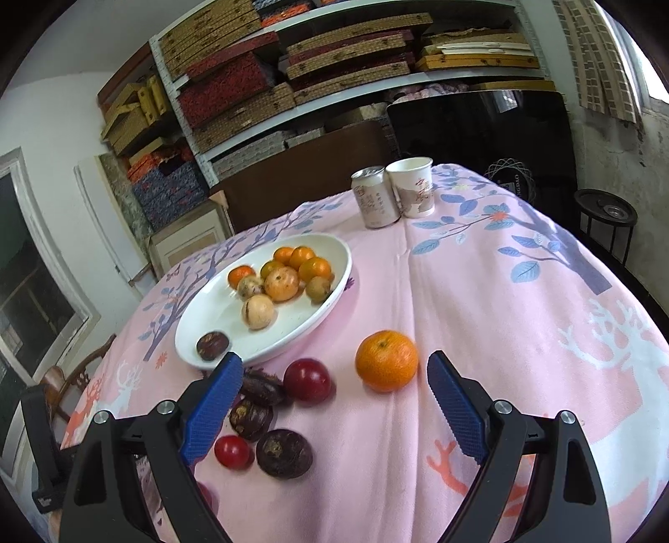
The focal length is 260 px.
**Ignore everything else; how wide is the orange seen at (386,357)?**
~46 millimetres.

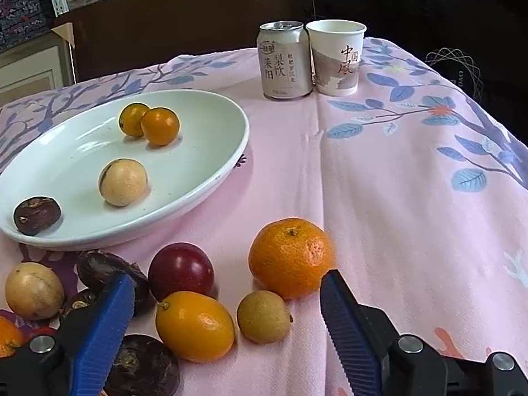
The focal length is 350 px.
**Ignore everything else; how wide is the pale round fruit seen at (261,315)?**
~26 millimetres.

